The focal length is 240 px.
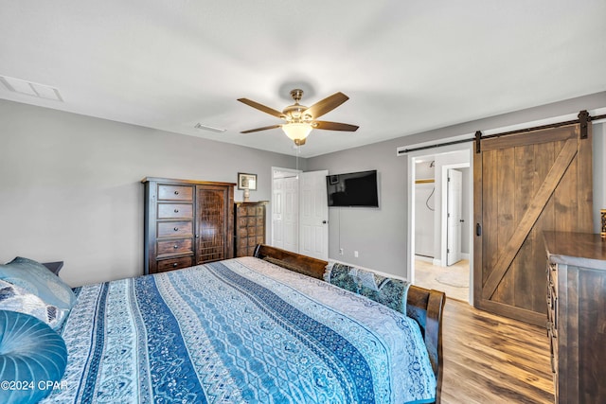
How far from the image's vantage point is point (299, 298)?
160 centimetres

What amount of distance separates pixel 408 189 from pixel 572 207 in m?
1.76

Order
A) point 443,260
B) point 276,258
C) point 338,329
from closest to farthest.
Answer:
point 338,329, point 276,258, point 443,260

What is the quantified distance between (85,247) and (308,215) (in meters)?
3.73

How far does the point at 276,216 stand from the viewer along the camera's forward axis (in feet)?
19.3

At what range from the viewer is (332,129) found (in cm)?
240

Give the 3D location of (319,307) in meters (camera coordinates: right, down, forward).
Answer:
(0.10, 0.65, 1.48)

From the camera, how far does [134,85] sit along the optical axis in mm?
2248

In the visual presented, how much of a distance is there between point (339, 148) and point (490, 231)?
2774mm

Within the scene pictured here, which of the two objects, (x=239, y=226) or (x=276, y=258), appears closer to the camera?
(x=276, y=258)

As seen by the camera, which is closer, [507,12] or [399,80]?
[507,12]

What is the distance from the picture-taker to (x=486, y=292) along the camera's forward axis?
2.99 m

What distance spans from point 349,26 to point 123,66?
71.3 inches

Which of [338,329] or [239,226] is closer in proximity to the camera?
[338,329]

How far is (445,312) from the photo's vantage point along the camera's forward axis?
3.00m

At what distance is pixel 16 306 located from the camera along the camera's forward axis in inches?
44.2

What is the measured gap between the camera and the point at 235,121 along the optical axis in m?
3.21

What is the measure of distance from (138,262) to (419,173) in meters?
5.86

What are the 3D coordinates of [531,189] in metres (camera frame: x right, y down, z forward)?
(2.56, -0.14, 2.67)

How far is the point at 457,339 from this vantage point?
2379 mm

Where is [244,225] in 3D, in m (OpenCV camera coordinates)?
(-0.99, 0.40, 4.05)

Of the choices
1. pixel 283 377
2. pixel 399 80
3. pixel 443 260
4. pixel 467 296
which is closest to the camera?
pixel 283 377

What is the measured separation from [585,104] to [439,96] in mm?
1455
